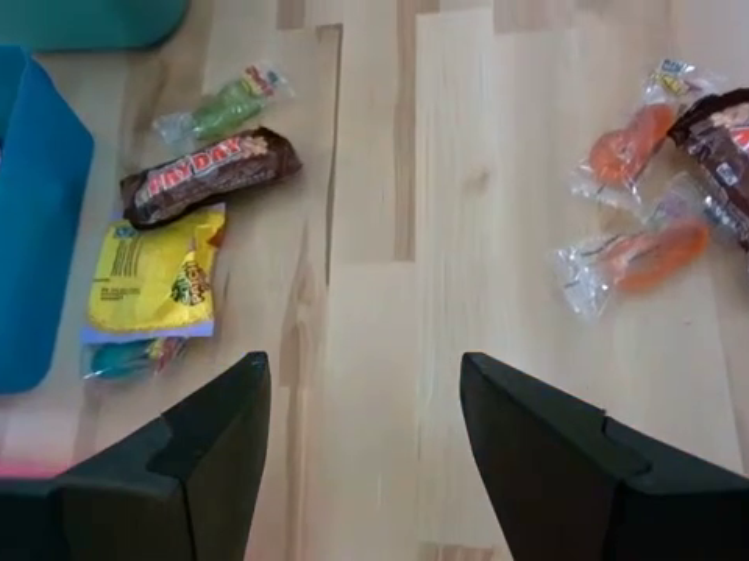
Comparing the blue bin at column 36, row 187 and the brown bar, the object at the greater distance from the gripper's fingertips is the blue bin.
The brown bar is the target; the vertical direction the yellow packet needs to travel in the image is up.
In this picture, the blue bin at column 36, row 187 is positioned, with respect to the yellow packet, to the left.
